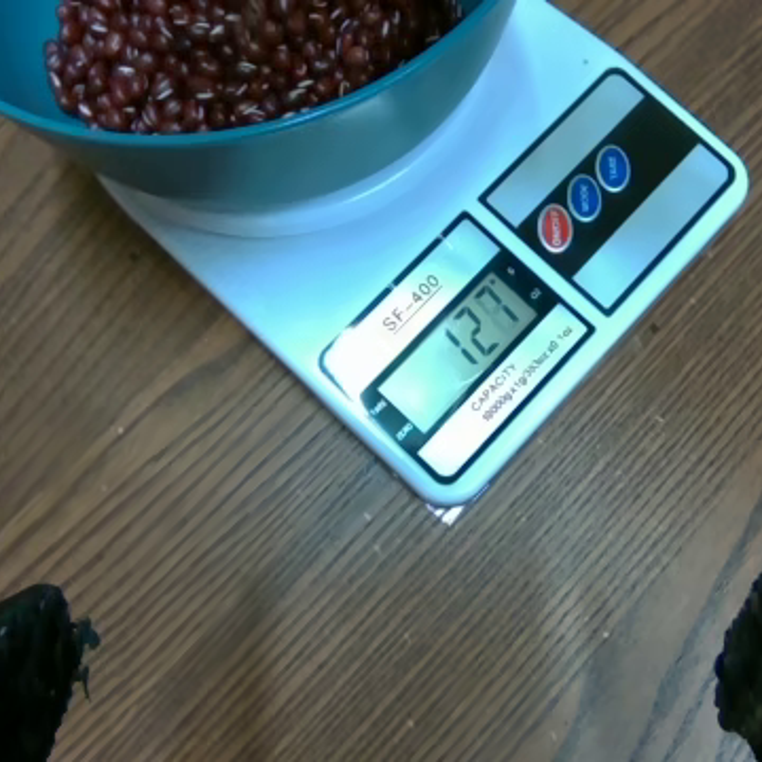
delta to the white scale at pixel (623,157) (gripper frame) - right by 7 centimetres, then up by 4 centimetres, then forward by 16 centimetres
